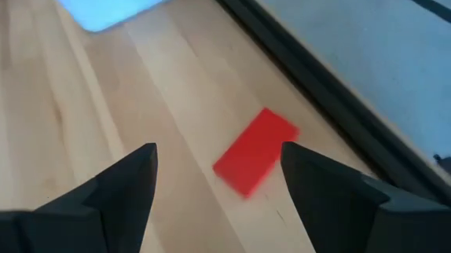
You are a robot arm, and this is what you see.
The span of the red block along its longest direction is 63mm.
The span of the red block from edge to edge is 32mm.
